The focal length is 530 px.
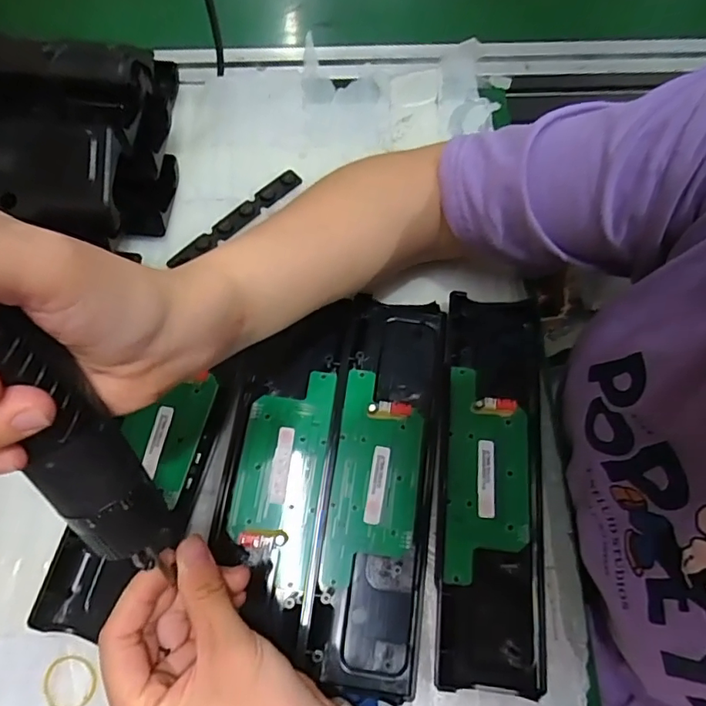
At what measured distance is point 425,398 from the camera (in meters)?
0.367

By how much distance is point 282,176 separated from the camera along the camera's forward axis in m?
0.434

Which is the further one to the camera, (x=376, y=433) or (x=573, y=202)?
(x=376, y=433)

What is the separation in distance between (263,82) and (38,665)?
0.461m

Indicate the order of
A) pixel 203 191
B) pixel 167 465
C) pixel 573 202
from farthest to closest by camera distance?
pixel 203 191
pixel 167 465
pixel 573 202

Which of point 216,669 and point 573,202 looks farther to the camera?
point 573,202

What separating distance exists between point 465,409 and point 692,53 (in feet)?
1.340

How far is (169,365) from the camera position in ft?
0.675

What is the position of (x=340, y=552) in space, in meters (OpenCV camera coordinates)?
(-0.008, 0.123, 0.328)

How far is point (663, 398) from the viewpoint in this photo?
0.815ft

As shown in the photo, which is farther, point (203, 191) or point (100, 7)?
point (100, 7)

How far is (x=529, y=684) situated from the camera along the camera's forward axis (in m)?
0.306

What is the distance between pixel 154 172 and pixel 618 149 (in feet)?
1.020

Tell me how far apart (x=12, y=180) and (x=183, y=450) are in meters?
0.222

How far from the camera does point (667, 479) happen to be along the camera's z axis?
0.259 meters

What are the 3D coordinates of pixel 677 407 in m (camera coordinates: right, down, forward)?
(0.149, 0.025, 0.243)

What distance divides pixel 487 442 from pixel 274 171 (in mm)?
274

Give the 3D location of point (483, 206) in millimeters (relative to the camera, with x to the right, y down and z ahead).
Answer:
(77, -86, 313)

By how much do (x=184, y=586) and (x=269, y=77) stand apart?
0.418 meters

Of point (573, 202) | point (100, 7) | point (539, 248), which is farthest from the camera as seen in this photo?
point (100, 7)

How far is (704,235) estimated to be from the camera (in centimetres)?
23.5

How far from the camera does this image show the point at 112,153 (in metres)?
0.360

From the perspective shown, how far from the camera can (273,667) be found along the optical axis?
0.245 m
